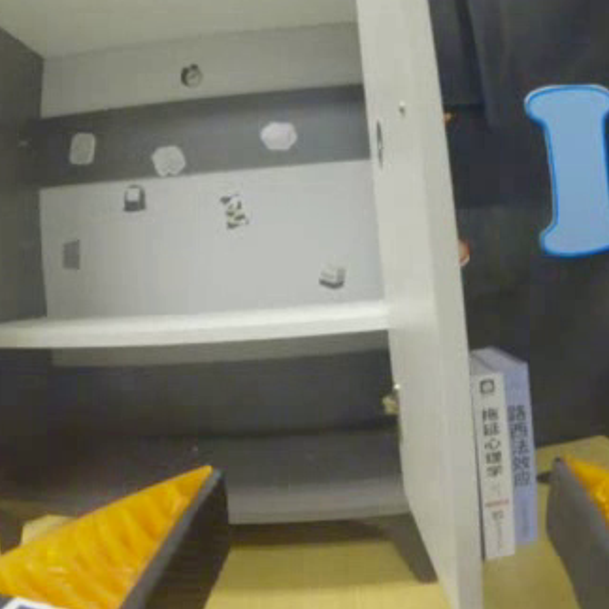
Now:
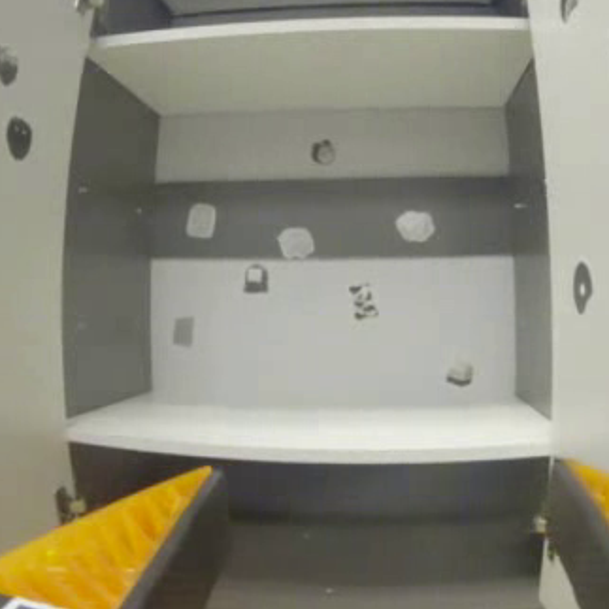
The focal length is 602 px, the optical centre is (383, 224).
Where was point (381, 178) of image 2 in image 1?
[245, 94]
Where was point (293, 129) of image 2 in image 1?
[163, 57]
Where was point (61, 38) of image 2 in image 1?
out of view
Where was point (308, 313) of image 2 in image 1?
[183, 227]
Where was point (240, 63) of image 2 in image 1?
out of view
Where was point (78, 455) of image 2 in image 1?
out of view
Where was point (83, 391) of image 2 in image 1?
out of view
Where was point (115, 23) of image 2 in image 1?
out of view
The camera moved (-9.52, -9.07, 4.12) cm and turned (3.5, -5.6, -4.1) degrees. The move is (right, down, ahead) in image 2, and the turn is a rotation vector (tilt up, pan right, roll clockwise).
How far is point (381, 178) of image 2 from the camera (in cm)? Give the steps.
Match in image 1: (245, 94)
Lens distortion: too large to triangulate
Estimated depth ≈ 78.0 cm
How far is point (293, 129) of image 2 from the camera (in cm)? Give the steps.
Match in image 1: (163, 57)
Lens distortion: too large to triangulate
Estimated depth ≈ 78.3 cm
